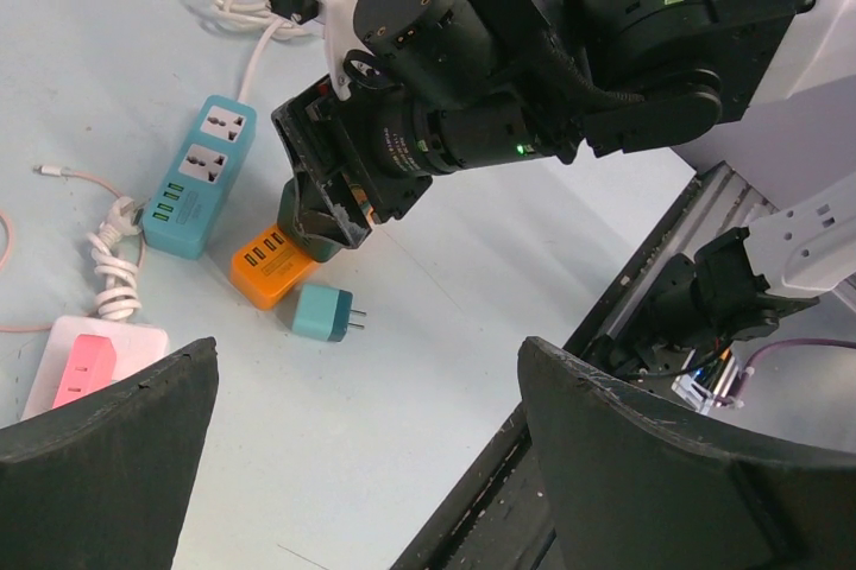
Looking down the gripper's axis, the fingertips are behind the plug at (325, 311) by 17.7 cm.
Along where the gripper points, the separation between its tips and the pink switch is 7.9 cm.
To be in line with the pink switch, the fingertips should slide 16.8 cm to the left.
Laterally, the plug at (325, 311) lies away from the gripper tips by 3.7 cm to the left.
